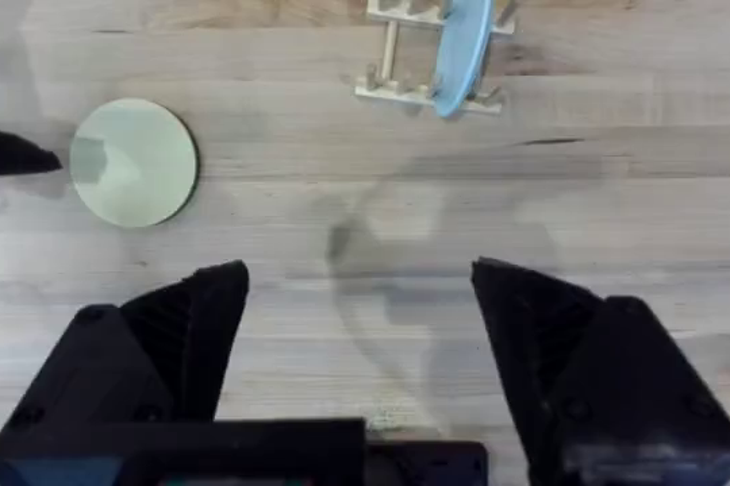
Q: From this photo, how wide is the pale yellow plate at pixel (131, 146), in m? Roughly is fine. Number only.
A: 0.12
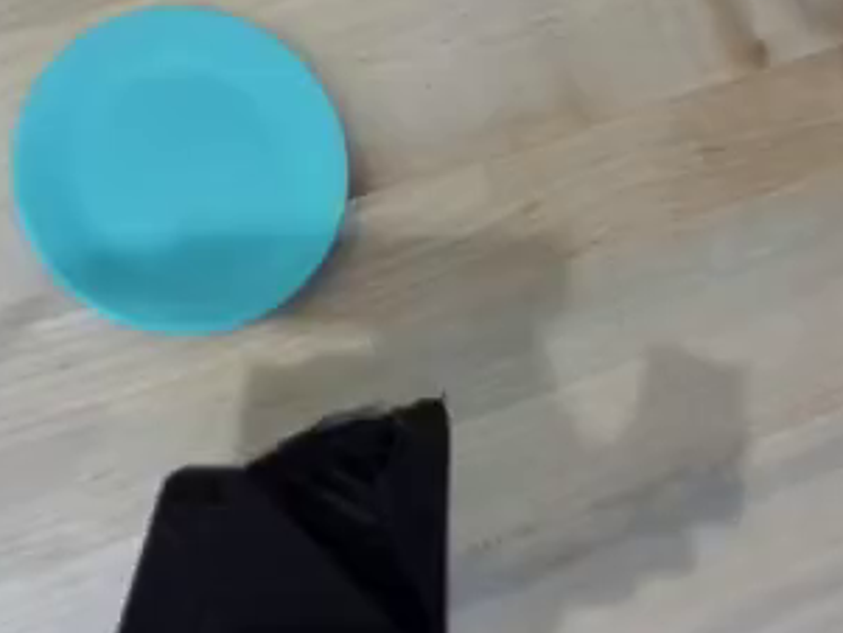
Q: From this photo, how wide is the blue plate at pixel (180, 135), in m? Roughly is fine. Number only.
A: 0.11
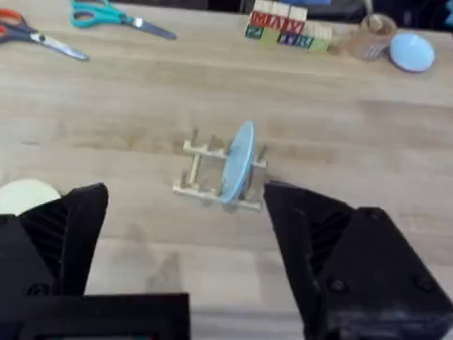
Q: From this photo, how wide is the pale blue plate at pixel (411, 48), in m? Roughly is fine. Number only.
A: 0.08
